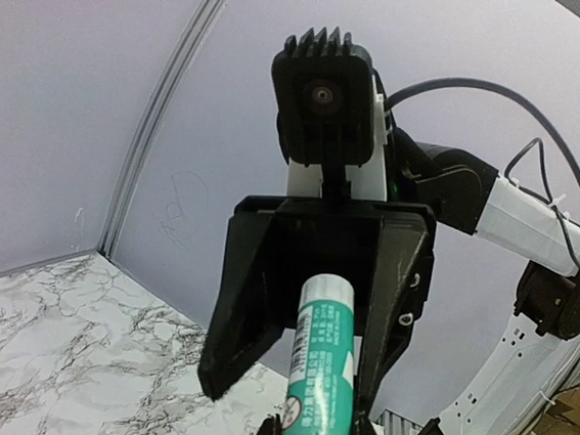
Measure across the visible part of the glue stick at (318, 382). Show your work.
True size ≈ 1.8 cm
Endpoints: (288, 381), (352, 385)
Size in the image = √((352 - 288)² + (385 - 381)²) = 64 px
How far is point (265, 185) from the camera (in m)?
0.638
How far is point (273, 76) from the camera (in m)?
0.114
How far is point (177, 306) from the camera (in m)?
0.713
